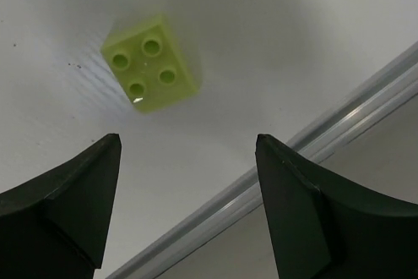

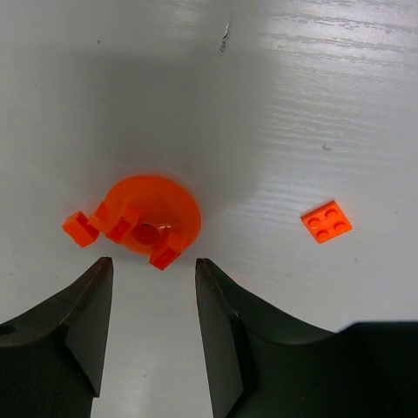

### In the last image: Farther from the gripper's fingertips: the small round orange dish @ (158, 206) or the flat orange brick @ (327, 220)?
The flat orange brick.

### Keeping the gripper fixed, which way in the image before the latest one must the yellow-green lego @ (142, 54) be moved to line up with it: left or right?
Right.

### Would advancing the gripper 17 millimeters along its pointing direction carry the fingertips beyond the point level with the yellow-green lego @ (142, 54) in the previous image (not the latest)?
Nope.

